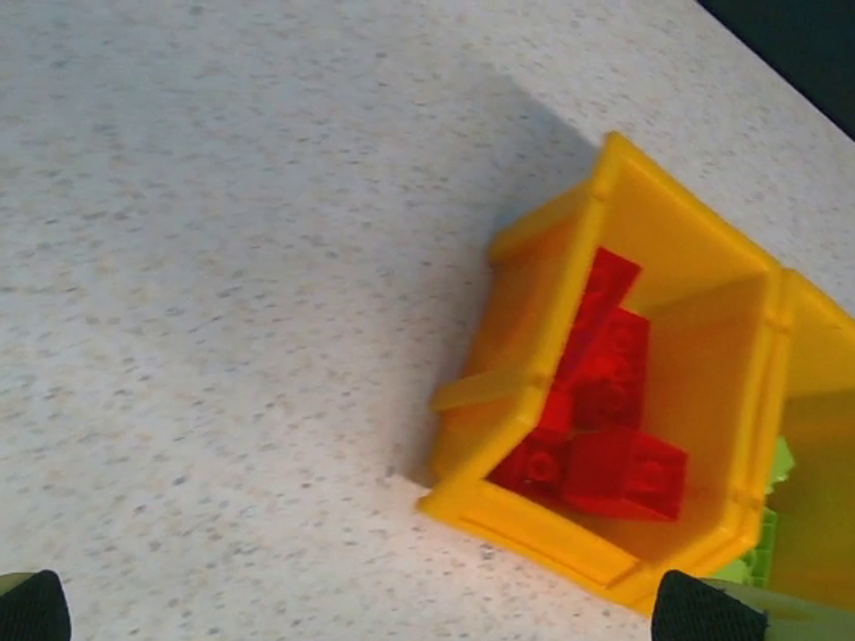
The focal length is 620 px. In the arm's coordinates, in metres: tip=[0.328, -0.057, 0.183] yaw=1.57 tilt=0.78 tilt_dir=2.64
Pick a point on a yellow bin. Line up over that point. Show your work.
Yellow bin: at (742, 326)
Going straight down, the gripper lands at: (182, 540)
Offset right in the image ~ 0.256 m
Offset up in the image ~ 0.100 m
Image right, in the arm's axes = (cos(yaw), sin(yaw)) = (cos(1.57), sin(1.57)) = (0.001, 1.000)
Image up, in the arm's axes = (-sin(yaw), cos(yaw)) = (-1.000, 0.001)
Move = offset right * image right + offset up * image up = 0.256 * (0.001, 1.000) + 0.100 * (-1.000, 0.001) = (-0.100, 0.256) m
Goal = tip + move = (0.328, -0.057) + (-0.100, 0.256) = (0.228, 0.199) m
Distance to move = sqrt((-0.100)**2 + 0.256**2) = 0.275 m
Already lined up (within 0.02 m)? 0.275 >= 0.02, so no
